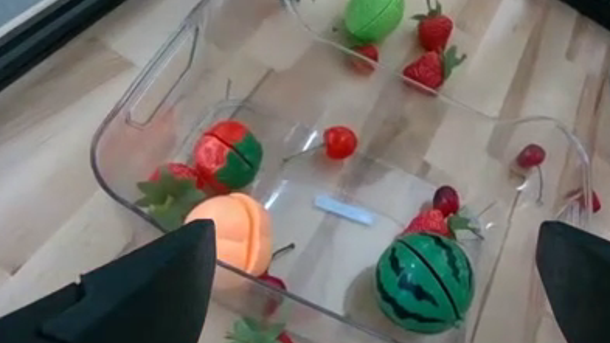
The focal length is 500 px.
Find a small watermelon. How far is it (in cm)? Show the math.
Location: (422, 281)
Edge pixels: (425, 233), (425, 334)
Size in the image = 334 - 233 = 101 px
Actual size: about 5.9 cm
Distance from the camera = focal length * actual size / size in the image = 500 * 5.9 / 101 = 29.2 cm
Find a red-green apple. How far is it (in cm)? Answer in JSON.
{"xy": [227, 155], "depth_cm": 31.0}
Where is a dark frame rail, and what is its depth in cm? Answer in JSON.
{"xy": [19, 39], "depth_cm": 34.5}
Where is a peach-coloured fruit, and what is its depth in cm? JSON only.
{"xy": [232, 227], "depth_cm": 28.3}
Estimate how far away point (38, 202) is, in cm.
30.5
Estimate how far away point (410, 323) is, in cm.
29.5
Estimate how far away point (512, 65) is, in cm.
50.7
